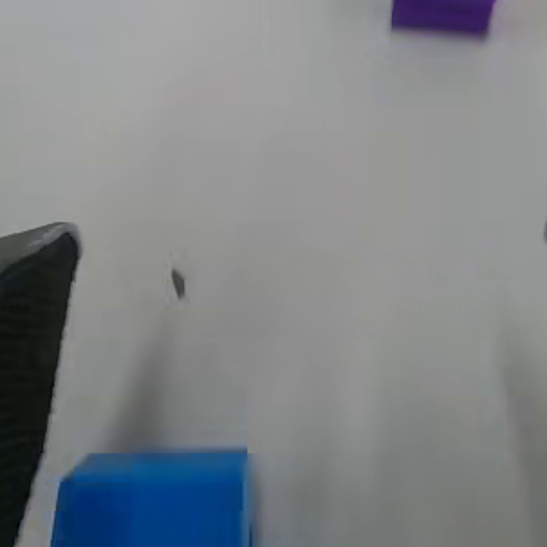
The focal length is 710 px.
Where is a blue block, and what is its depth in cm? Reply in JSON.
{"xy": [152, 546], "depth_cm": 10.6}
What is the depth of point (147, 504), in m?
0.110
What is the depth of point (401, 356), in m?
0.140
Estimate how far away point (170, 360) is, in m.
0.145
